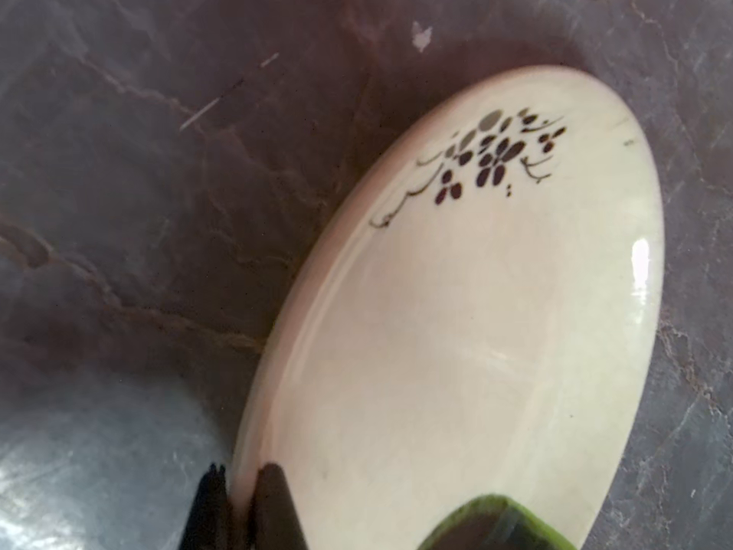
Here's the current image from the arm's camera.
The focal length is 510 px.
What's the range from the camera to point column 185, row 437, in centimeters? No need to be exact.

~11 cm

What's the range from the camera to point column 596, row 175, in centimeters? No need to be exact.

~15 cm

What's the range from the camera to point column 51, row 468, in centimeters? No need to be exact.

~10 cm

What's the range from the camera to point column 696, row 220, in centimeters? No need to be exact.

~22 cm

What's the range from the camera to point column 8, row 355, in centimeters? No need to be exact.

~8 cm

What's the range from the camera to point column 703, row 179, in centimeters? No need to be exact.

~21 cm

